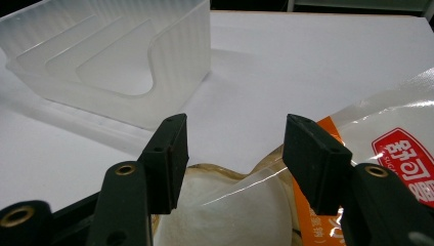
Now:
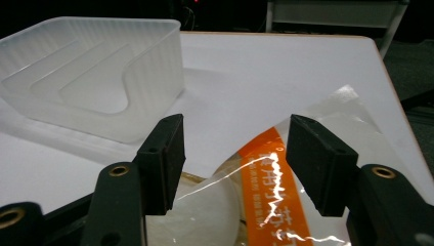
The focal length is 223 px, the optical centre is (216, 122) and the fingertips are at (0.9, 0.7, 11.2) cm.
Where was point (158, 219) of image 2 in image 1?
[193, 224]
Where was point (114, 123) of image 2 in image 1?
[136, 107]
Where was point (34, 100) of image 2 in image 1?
[50, 79]
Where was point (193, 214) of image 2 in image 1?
[236, 219]
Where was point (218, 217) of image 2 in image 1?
[266, 225]
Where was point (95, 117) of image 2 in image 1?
[116, 99]
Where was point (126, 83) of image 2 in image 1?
[152, 61]
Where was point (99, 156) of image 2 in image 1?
[119, 142]
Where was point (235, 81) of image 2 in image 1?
[267, 64]
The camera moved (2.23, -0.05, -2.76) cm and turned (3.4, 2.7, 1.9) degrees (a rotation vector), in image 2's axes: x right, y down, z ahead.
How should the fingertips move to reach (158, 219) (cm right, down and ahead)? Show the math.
Match in image 1: (193, 224)
Lens distortion: small
With the camera's turn undone = (193, 224) rotated by (-3.4, -2.7, -1.9) degrees = (185, 242)
Disparity in x = 185 - 158 = 27 px
Pixels from centre = 185 - 216 = -31 px
Depth = (focal length * move right - pixels from centre * move ahead) / disparity = (223 * 2.23 - (-31) * (-2.76)) / 27 = (497.29 - 85.56) / 27 = 411.73 / 27 = 15.2 cm
Right of the camera = (x - centre x) * depth / focal length = (158 - 216) * 15.2 / 223 = -4.0 cm
Down from the camera = (y - centre y) * depth / focal length = (219 - 122) * 15.2 / 223 = 6.6 cm
Offset = (right, down, depth) - fingertips = (-4.0, 6.6, 15.2) - (0.9, 0.7, 11.2) = (-4.9, 5.9, 4.0) cm
Between the fingers? no
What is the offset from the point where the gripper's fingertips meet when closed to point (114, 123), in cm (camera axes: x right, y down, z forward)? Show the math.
Match in image 1: (136, 107)
Lens distortion: small, but the point shifts too little to triangulate reliably
Depth: about 22.2 cm
Right of the camera = (x - centre x) * depth / focal length = (114 - 216) * 22.2 / 223 = -10.2 cm
Down from the camera = (y - centre y) * depth / focal length = (123 - 122) * 22.2 / 223 = 0.1 cm
Offset = (right, down, depth) - fingertips = (-10.2, 0.1, 22.2) - (0.9, 0.7, 11.2) = (-11.1, -0.6, 11.0) cm
Between the fingers? no
